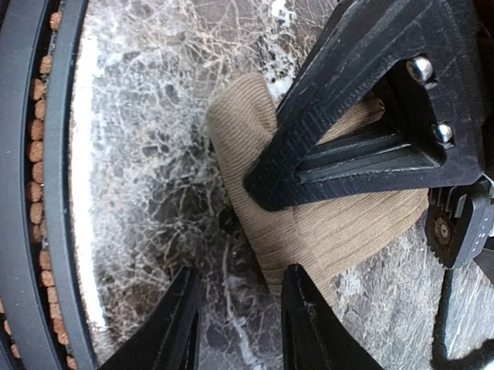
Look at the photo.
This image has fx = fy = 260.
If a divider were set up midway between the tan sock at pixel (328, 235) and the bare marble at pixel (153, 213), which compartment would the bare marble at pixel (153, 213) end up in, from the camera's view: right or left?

Left.

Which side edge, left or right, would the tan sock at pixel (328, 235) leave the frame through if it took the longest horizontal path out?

Left.

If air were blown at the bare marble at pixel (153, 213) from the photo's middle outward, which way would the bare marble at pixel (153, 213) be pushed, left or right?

Left.

